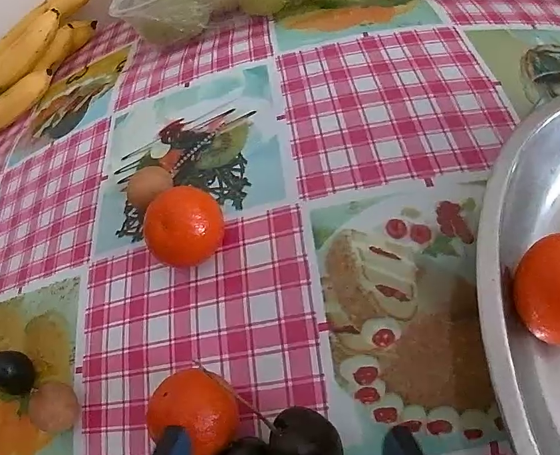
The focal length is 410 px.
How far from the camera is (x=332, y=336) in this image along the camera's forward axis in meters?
0.159

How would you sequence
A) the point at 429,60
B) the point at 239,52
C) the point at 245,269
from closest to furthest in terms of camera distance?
1. the point at 245,269
2. the point at 429,60
3. the point at 239,52

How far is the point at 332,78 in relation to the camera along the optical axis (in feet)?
0.773

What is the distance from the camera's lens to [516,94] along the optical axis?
0.656 ft

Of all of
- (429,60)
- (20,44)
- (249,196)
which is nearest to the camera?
(249,196)

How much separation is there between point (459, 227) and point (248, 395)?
11.6 cm

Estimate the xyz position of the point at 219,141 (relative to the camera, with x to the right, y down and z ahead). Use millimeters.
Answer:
(-35, -51, 234)

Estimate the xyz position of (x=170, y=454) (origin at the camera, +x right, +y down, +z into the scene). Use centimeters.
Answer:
(-2.8, 5.6, 8.8)

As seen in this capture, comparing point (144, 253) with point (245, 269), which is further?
point (144, 253)

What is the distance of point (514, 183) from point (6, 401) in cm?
28.4

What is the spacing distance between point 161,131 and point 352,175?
0.429 ft

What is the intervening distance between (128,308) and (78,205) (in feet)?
0.313

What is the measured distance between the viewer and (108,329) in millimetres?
190

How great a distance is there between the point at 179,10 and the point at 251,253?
0.676 feet

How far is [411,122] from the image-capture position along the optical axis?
205 mm

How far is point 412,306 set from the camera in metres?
0.156

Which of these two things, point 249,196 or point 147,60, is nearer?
point 249,196

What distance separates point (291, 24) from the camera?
0.278 meters

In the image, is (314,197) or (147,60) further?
(147,60)

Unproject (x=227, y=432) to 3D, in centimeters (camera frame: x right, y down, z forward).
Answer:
(-1.9, 7.1, 12.9)

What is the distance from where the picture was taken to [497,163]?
143mm

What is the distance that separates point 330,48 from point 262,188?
11.8 cm

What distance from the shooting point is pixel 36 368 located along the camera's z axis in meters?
0.192
